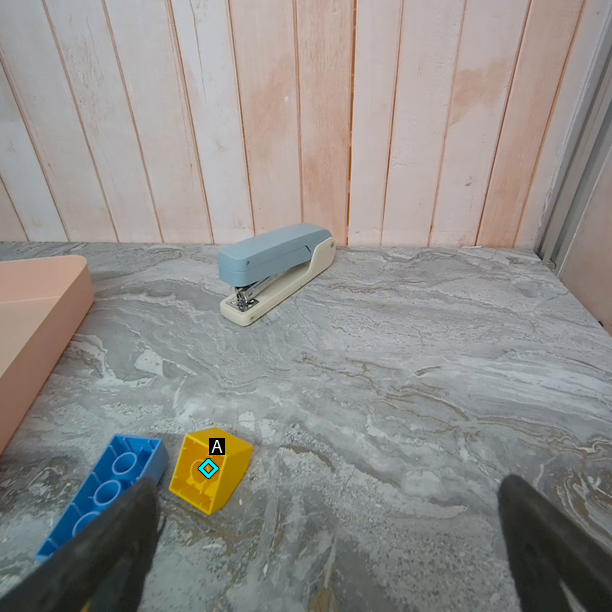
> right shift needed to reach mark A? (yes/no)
No.
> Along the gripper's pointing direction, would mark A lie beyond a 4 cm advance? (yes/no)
Yes.
